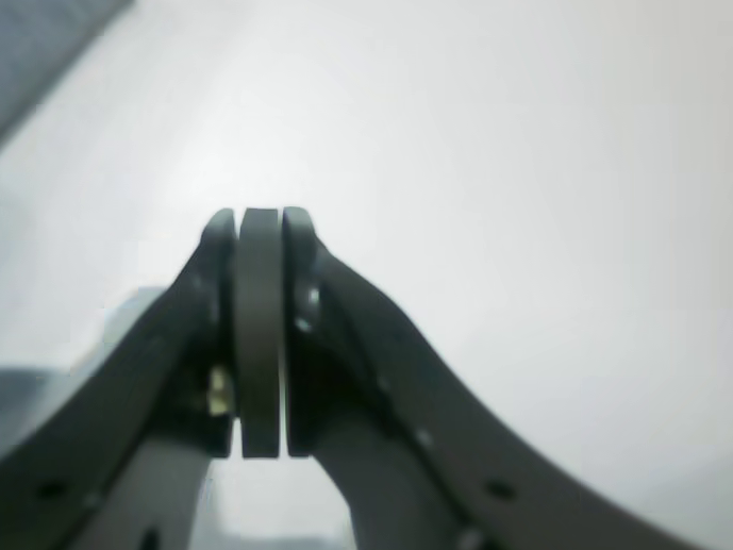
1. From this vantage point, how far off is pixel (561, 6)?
The depth is 214 millimeters.
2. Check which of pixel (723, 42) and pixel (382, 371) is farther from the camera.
pixel (723, 42)
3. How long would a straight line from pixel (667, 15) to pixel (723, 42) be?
It's about 29 millimeters.
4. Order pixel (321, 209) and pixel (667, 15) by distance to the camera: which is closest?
That's pixel (321, 209).
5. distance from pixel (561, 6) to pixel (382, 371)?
roughly 188 millimeters
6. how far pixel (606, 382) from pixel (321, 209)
126 millimeters
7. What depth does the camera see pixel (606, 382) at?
Somewhere near 224 millimeters.
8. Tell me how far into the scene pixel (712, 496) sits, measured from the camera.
Roughly 244 millimeters from the viewpoint.
